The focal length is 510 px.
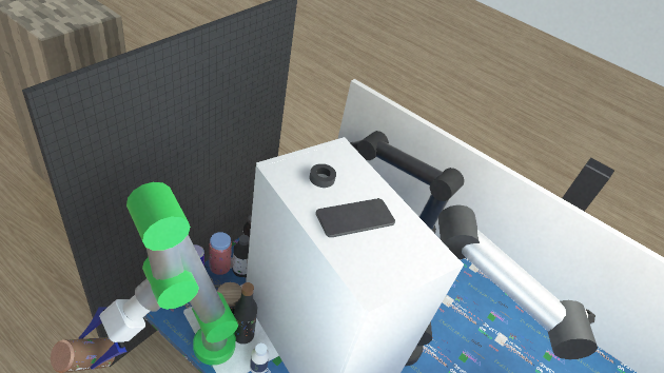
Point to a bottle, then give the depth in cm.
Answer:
[259, 359], 129.2 cm

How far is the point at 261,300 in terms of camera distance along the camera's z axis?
138.0 centimetres

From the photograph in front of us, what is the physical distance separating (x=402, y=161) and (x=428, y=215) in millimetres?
183

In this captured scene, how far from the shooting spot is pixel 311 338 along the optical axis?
1165 mm

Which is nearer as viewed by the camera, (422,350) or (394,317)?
(394,317)

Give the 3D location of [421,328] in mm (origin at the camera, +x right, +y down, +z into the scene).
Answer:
(206, 329, 1179)

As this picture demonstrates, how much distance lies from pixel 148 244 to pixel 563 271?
122.3 cm

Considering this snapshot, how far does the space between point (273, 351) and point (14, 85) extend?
1.771m

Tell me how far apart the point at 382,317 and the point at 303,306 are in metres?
0.239

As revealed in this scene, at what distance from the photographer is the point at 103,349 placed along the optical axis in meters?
1.101

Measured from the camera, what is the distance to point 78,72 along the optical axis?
1.224 meters

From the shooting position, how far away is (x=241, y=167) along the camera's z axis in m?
2.016

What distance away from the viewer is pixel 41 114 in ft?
3.909

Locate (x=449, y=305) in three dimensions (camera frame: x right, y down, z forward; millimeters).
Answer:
(371, 376, 1617)

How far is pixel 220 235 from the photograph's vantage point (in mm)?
1488

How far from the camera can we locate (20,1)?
2035mm
